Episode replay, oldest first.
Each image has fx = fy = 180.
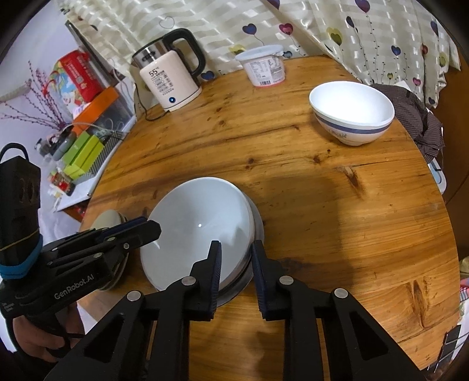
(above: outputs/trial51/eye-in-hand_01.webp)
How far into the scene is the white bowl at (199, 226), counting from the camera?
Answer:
Around 18.5 cm
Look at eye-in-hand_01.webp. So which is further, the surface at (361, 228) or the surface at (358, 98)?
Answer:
The surface at (358, 98)
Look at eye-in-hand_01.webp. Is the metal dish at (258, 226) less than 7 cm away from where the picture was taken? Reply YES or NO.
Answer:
NO
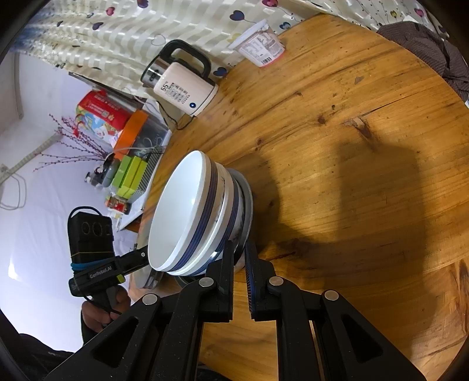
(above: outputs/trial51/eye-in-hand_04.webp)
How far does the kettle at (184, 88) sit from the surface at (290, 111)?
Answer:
Around 40.2 cm
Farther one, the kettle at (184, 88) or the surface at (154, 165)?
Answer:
The surface at (154, 165)
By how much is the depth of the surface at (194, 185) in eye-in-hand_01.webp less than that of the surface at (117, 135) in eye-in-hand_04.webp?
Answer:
53.0 cm
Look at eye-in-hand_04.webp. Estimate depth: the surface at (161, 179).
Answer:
Around 54.1 cm
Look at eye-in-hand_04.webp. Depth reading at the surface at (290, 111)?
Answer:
Around 20.7 cm
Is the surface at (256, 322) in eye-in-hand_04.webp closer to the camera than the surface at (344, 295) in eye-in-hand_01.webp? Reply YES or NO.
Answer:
NO
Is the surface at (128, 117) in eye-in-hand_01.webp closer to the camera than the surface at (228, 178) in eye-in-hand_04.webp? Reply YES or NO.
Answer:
NO
